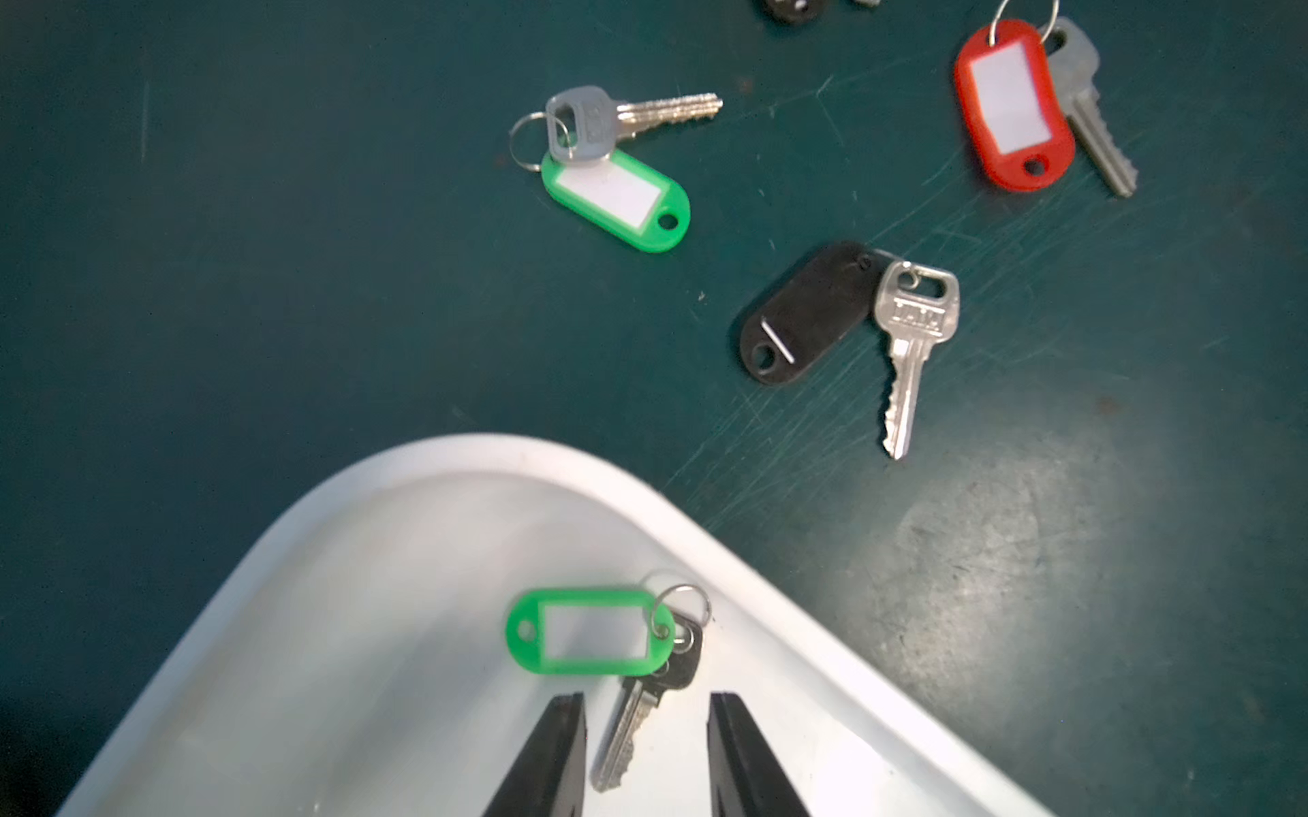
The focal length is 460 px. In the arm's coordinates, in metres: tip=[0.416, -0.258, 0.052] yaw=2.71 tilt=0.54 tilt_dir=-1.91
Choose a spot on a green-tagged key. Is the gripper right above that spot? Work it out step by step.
Green-tagged key: at (583, 631)
Spot straight below the gripper: (652, 642)
Gap right in the image ≈ -0.019 m
Gap up in the image ≈ 0.002 m
Image right, in the arm's axes = (cos(yaw), sin(yaw)) = (cos(2.71), sin(2.71)) = (-0.908, 0.418)
Image up, in the arm's axes = (-sin(yaw), cos(yaw)) = (-0.418, -0.908)
Move = gap right × image right + gap up × image up = -0.019 × (-0.908, 0.418) + 0.002 × (-0.418, -0.908) = (0.016, -0.010) m
Target = tip + move = (0.416, -0.258) + (0.016, -0.010) = (0.432, -0.268) m
Distance to move = √(0.016² + (-0.010)²) = 0.019 m
Lined up (within 0.02 m)? 0.019 < 0.02, so yes
